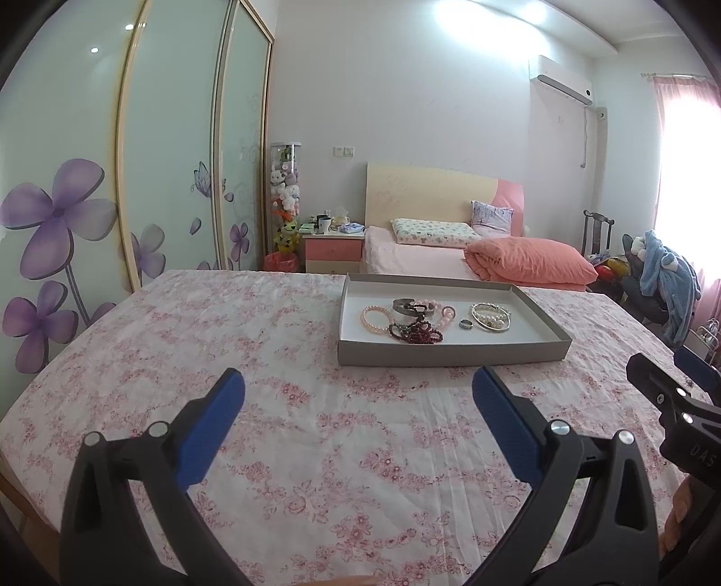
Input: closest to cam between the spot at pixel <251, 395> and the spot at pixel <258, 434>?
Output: The spot at pixel <258, 434> is nearer the lens.
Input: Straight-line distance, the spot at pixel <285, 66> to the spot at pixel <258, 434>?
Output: 265.6 centimetres
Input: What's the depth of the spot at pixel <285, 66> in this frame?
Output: Close to 173.5 centimetres.
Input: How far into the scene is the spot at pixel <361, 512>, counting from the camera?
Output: It's about 15.5 centimetres away.
